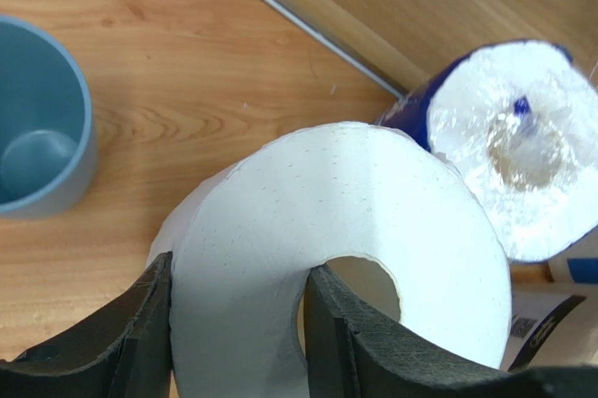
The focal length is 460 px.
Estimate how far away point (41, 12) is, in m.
0.28
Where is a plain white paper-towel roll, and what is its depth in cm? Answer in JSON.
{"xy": [341, 191], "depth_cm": 13.0}
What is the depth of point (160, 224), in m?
0.28
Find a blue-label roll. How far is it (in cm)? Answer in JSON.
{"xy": [510, 114], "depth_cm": 20.7}
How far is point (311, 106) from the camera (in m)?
0.31
